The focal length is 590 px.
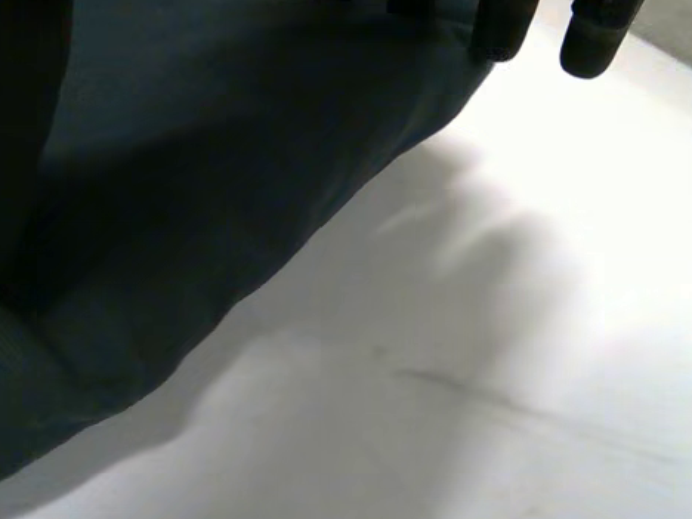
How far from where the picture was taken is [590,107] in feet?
1.117

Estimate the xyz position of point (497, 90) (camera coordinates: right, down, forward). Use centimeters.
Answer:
(8.0, -8.9, 31.1)

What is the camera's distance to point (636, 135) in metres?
0.332

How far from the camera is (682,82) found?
47.9cm

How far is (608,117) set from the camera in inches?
13.26

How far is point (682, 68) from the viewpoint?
522 mm

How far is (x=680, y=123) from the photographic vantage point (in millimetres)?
383

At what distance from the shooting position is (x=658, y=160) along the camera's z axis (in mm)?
313

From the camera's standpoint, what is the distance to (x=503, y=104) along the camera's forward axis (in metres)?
0.301

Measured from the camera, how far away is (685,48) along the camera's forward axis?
1.775 feet
